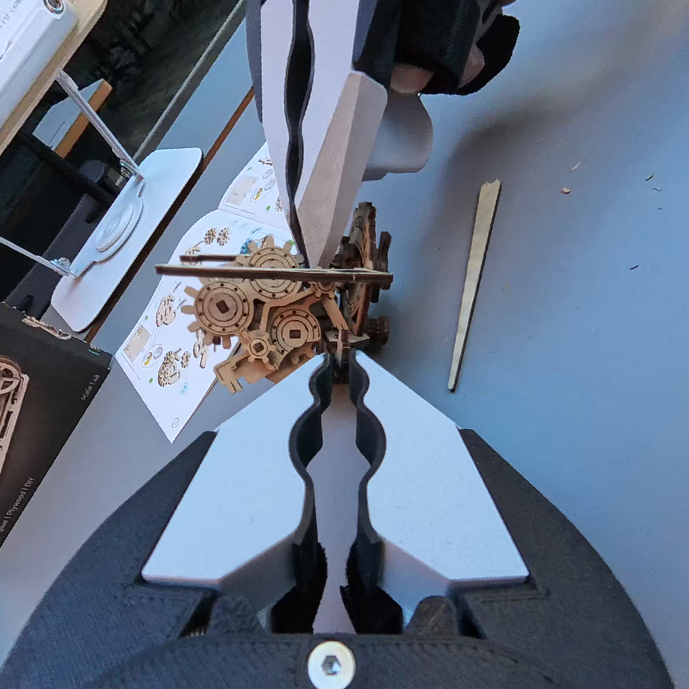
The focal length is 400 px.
camera to the surface at <153, 25> distance pls
451.9 cm
If I'm looking through this camera, how far away is the surface at <208, 6>?
432.2 cm
What is the depth value of the loose wooden strip @ <474, 282>?
17.3 cm
Do you think the surface at <90, 226> or the surface at <278, 241> is closer to the camera?
the surface at <278, 241>
Which lies at a shorter distance from the camera: the surface at <47, 567> or the surface at <371, 134>?
the surface at <371, 134>
How far back from the lens is the surface at <368, 410>?
10.1 cm
Could you tell me how far apart the loose wooden strip @ <474, 282> and the surface at <371, 134> really are?
7.2 cm
